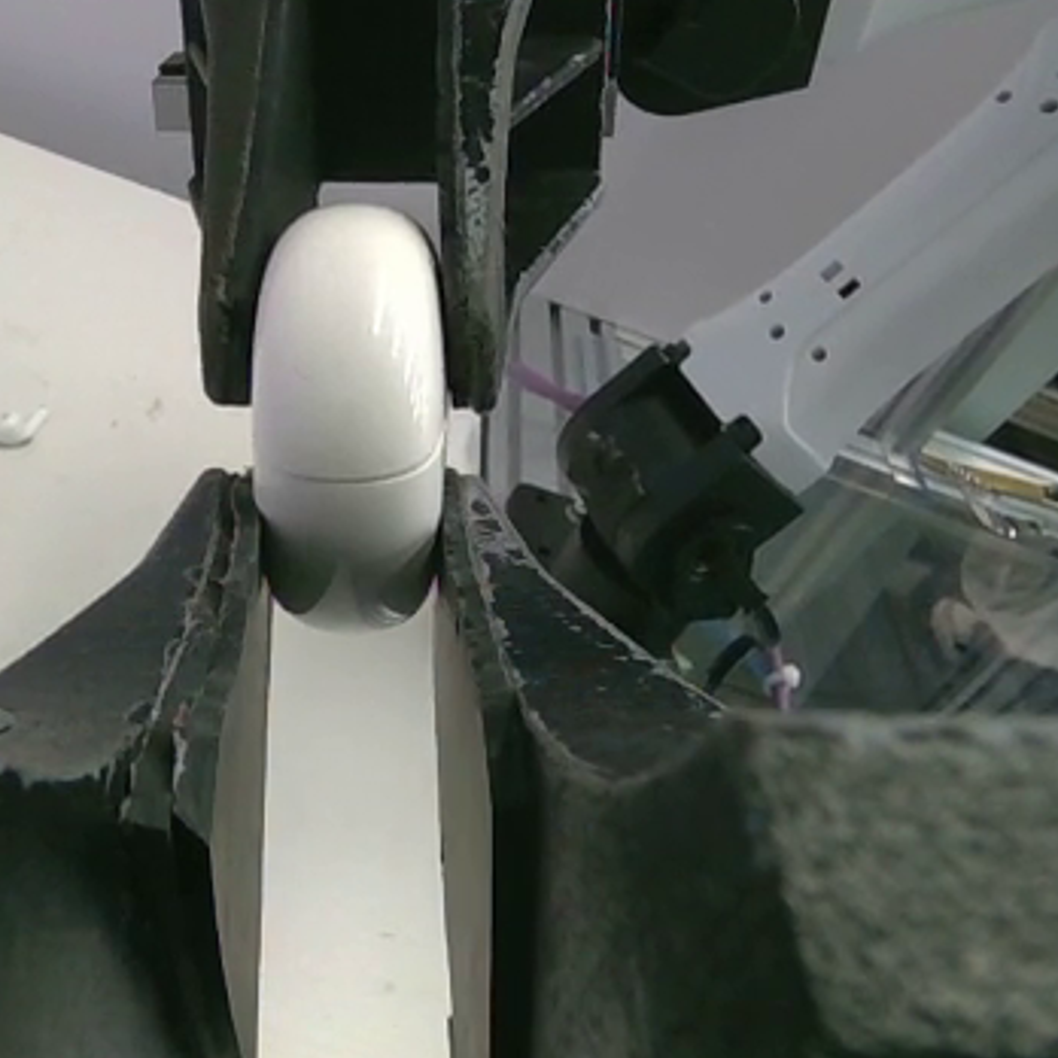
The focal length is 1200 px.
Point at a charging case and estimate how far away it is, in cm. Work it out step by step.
Pixel: (354, 360)
Edges: (351, 205), (351, 627)
Size in pixels = 627 - 205 = 422 px
Actual size: about 4.6 cm
Distance = focal length * actual size / size in pixels = 1200 * 4.6 / 422 = 13.1 cm
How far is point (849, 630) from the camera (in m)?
0.755
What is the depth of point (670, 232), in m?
0.776
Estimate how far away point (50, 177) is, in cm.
70.7
